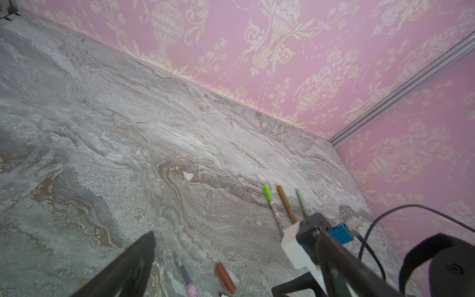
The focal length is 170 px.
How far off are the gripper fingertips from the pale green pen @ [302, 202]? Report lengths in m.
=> about 0.418m
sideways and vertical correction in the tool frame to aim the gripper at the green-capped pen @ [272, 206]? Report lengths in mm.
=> 88mm right / 210mm down
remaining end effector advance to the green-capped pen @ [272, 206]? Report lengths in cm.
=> about 23.1cm
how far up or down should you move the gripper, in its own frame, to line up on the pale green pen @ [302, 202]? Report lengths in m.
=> 0.249m down
